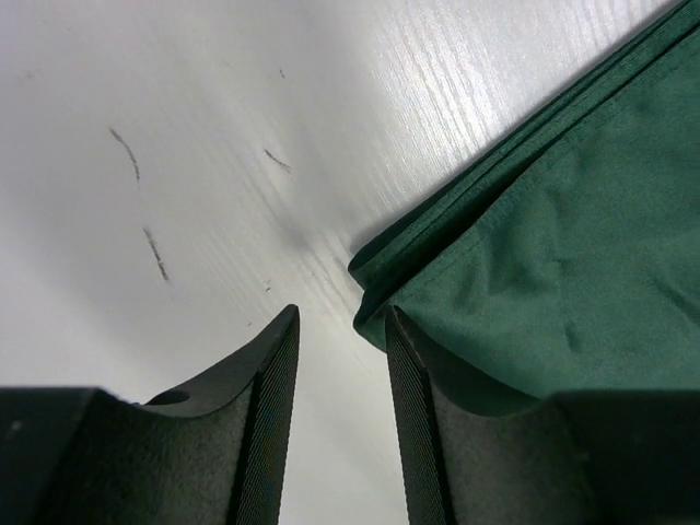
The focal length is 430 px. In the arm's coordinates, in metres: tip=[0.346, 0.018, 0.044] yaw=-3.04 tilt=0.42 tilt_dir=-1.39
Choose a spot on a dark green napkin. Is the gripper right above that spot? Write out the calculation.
Dark green napkin: at (548, 267)
Going straight down, the gripper lands at: (344, 275)
Offset right in the image ≈ 0.083 m
Offset up in the image ≈ 0.006 m
Image right, in the arm's axes = (cos(yaw), sin(yaw)) = (cos(-3.04), sin(-3.04)) = (-0.995, -0.101)
Image up, in the arm's axes = (-sin(yaw), cos(yaw)) = (0.101, -0.995)
Move = offset right · image right + offset up · image up = 0.083 · (-0.995, -0.101) + 0.006 · (0.101, -0.995) = (-0.082, -0.014) m
New position = tip + move = (0.346, 0.018) + (-0.082, -0.014) = (0.264, 0.004) m
Distance to move = √((-0.082)² + (-0.014)²) = 0.083 m
Lined up (within 0.02 m)? 0.083 ≥ 0.02, so no
